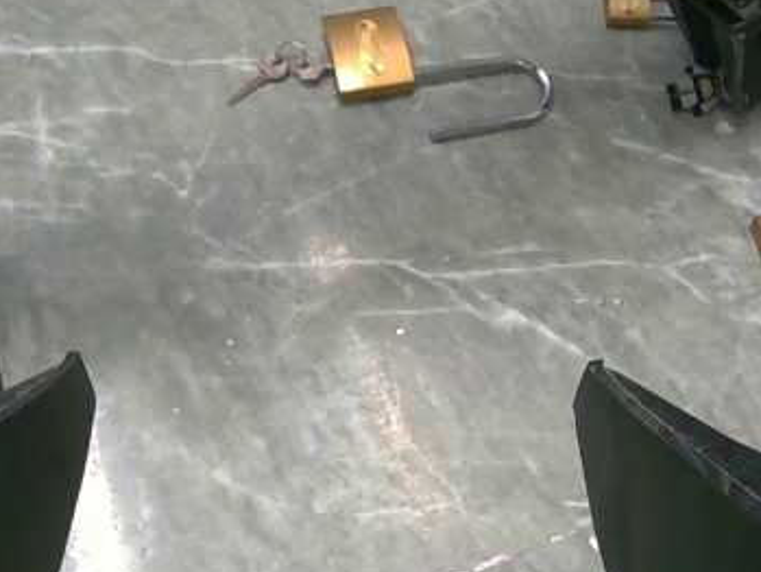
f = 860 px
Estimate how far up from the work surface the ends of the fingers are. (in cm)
29 cm
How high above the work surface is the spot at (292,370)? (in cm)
0 cm
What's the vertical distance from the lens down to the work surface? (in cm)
43 cm
